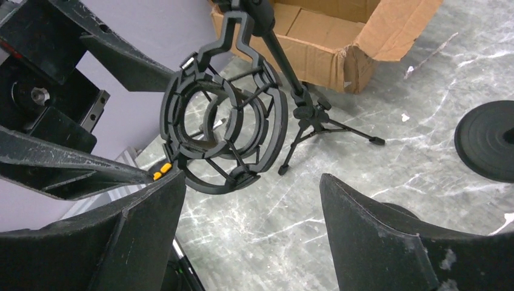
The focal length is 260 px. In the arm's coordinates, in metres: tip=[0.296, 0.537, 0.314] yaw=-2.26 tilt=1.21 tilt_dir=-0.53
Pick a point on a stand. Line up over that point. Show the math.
Stand: pixel (309, 113)
Spot straight below the gripper: (332, 209)
Offset right in the image ≈ 0.005 m, after correcting for the viewing angle (in raw pixels, the point is left of the landing spot)
Offset up in the image ≈ 0.100 m
Image right, in the arm's axes = (cos(yaw), sin(yaw)) = (cos(-2.26), sin(-2.26)) = (-0.636, -0.772)
Image up, in the arm's axes = (-sin(yaw), cos(yaw)) = (0.772, -0.636)
Move = offset right * image right + offset up * image up = 0.005 * (-0.636, -0.772) + 0.100 * (0.772, -0.636) = (0.074, -0.067) m
New position = tip + move = (0.296, 0.537) + (0.074, -0.067) = (0.370, 0.470) m
Distance to move = sqrt(0.074^2 + (-0.067)^2) = 0.100 m
Already lined up (within 0.02 m)? 0.100 >= 0.02, so no
